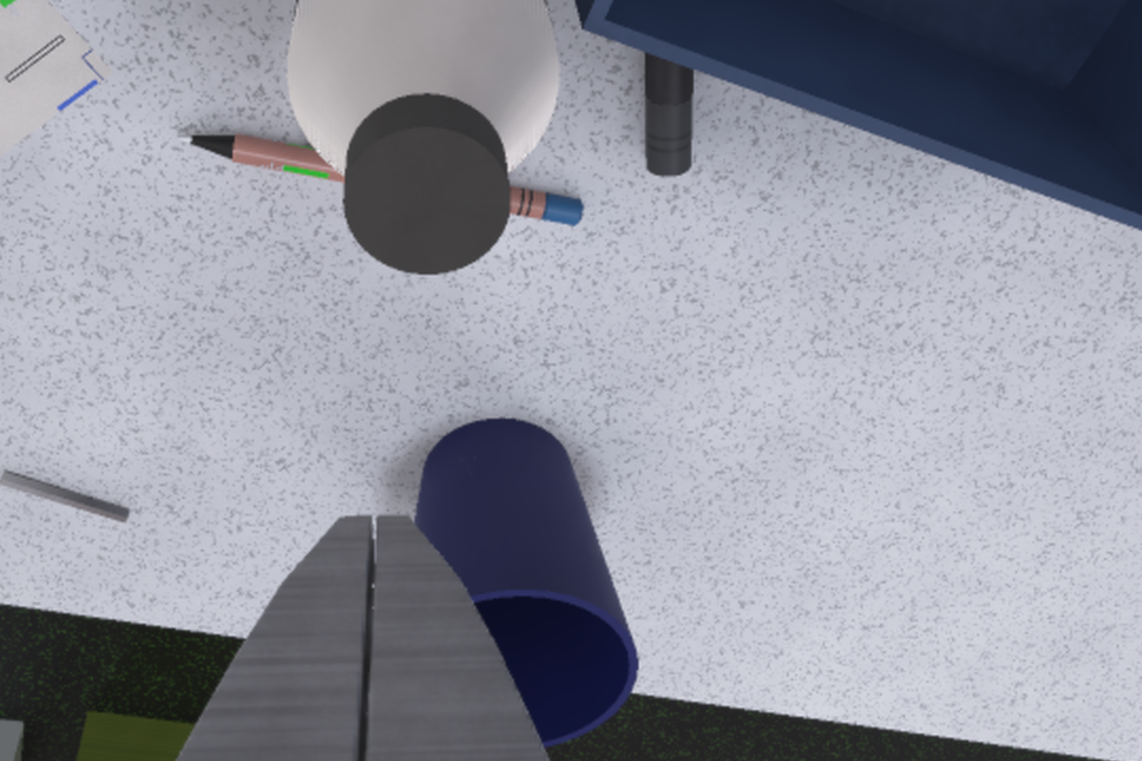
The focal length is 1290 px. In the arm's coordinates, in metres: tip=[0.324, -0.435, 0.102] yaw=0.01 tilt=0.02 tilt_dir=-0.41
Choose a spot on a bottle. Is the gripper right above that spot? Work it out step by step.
Bottle: at (424, 83)
Where the gripper would land: (383, 238)
Error right in the picture ~ 0.008 m
Error up in the picture ~ 0.021 m
Picture right, in the arm's axes = (cos(yaw), sin(yaw)) = (cos(0.01), sin(0.01)) = (1.000, 0.010)
Picture up, in the arm's axes = (-sin(yaw), cos(yaw)) = (-0.010, 1.000)
Move = error right * picture right + error up * picture up = 0.008 * (1.000, 0.010) + 0.021 * (-0.010, 1.000) = (0.008, 0.021) m
New position = tip + move = (0.324, -0.435) + (0.008, 0.021) = (0.332, -0.414) m
Distance to move = sqrt(0.008**2 + 0.021**2) = 0.022 m
Lined up (within 0.02 m)? 0.022 >= 0.02, so no
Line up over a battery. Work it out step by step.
Battery: at (667, 117)
Where the gripper would land: (383, 238)
Error right in the picture ~ 0.080 m
Error up in the picture ~ -0.052 m, after correcting for the viewing angle (in raw pixels, the point is above the landing spot)
Picture right, in the arm's axes = (cos(yaw), sin(yaw)) = (cos(0.01), sin(0.01)) = (1.000, 0.010)
Picture up, in the arm's axes = (-sin(yaw), cos(yaw)) = (-0.010, 1.000)
Move = error right * picture right + error up * picture up = 0.080 * (1.000, 0.010) + (-0.052) * (-0.010, 1.000) = (0.081, -0.051) m
New position = tip + move = (0.324, -0.435) + (0.081, -0.051) = (0.405, -0.486) m
Distance to move = sqrt(0.081**2 + (-0.051)**2) = 0.096 m
Already lined up (within 0.02 m)? 0.096 >= 0.02, so no
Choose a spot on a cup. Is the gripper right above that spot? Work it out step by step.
Cup: at (531, 546)
Where the gripper would land: (383, 238)
Error right in the picture ~ 0.038 m
Error up in the picture ~ -0.169 m
Picture right, in the arm's axes = (cos(yaw), sin(yaw)) = (cos(0.01), sin(0.01)) = (1.000, 0.010)
Picture up, in the arm's axes = (-sin(yaw), cos(yaw)) = (-0.010, 1.000)
Move = error right * picture right + error up * picture up = 0.038 * (1.000, 0.010) + (-0.169) * (-0.010, 1.000) = (0.040, -0.169) m
New position = tip + move = (0.324, -0.435) + (0.040, -0.169) = (0.364, -0.604) m
Distance to move = sqrt(0.040**2 + (-0.169)**2) = 0.174 m
Lined up (within 0.02 m)? 0.174 >= 0.02, so no
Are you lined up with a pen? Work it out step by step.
Pen: at (314, 168)
Where the gripper would land: (383, 238)
Error right in the picture ~ -0.027 m
Error up in the picture ~ -0.070 m, after correcting for the viewing angle (in raw pixels, the point is above the landing spot)
Picture right, in the arm's axes = (cos(yaw), sin(yaw)) = (cos(0.01), sin(0.01)) = (1.000, 0.010)
Picture up, in the arm's axes = (-sin(yaw), cos(yaw)) = (-0.010, 1.000)
Move = error right * picture right + error up * picture up = -0.027 * (1.000, 0.010) + (-0.070) * (-0.010, 1.000) = (-0.026, -0.070) m
New position = tip + move = (0.324, -0.435) + (-0.026, -0.070) = (0.298, -0.505) m
Distance to move = sqrt((-0.026)**2 + (-0.070)**2) = 0.075 m
Lined up (within 0.02 m)? 0.075 >= 0.02, so no
